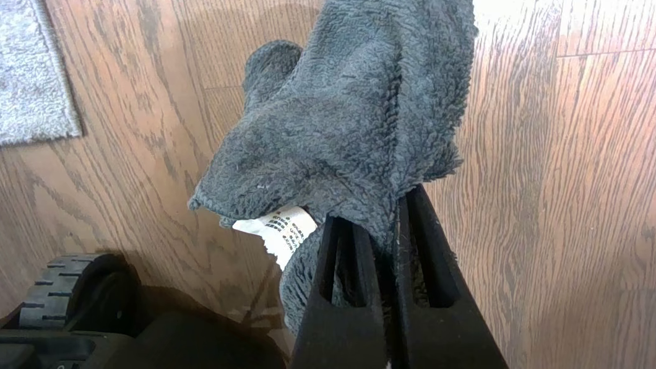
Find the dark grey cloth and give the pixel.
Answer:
(349, 109)

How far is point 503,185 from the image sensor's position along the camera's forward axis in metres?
0.43

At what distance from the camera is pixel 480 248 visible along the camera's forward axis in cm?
46.4

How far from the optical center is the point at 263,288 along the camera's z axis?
51.4 centimetres

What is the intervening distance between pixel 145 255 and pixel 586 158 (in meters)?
0.53

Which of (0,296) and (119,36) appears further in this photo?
(0,296)

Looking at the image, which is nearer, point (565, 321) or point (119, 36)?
point (119, 36)

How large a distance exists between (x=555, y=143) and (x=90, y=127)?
1.646 ft

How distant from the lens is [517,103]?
40.0 centimetres

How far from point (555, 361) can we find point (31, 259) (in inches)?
27.70

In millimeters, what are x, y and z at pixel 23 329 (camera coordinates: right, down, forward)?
(-332, 158, 441)

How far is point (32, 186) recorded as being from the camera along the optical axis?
483 mm

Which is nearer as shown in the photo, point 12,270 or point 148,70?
point 148,70

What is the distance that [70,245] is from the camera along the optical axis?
0.51m

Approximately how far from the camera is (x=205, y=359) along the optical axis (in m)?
0.46

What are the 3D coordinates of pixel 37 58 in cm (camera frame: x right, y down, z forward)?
(-29.5, -12.8, 41.9)

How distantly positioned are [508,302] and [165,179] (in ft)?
1.45

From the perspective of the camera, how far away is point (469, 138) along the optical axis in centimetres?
41.7
